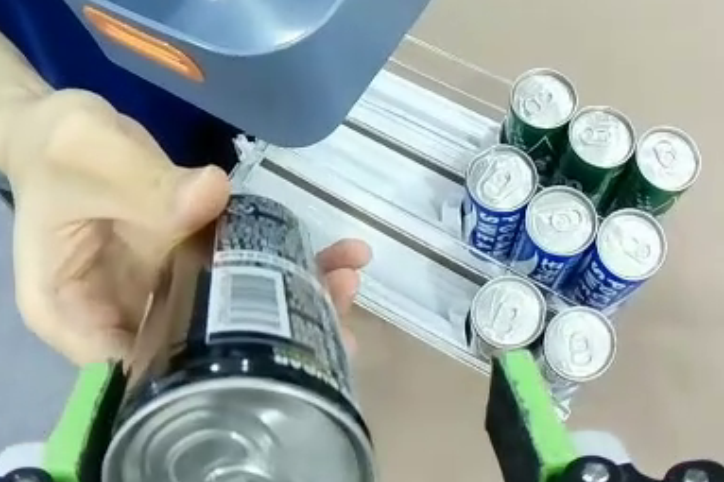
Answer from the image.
How wide must the gripper open to fit around the blue can at (499, 180)?
1) 0.9 inches
2) 0.5 inches
3) 1.7 inches
-> 3
Tell me which of the blue can at (499, 180) and the black can at (239, 467) is more distant from the lens.
1) the blue can
2) the black can
-> 1
